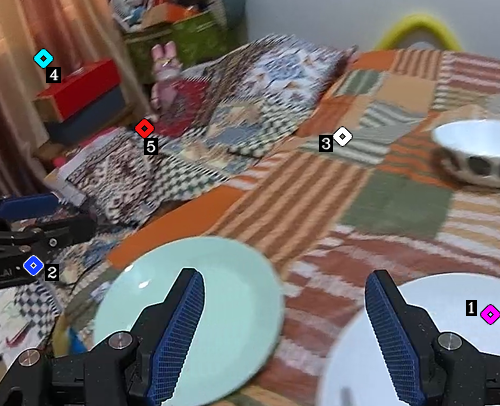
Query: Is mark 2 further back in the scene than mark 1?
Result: No.
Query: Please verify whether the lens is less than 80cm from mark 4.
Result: No.
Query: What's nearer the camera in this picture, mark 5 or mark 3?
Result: mark 3
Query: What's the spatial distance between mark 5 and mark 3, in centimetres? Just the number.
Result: 66.6
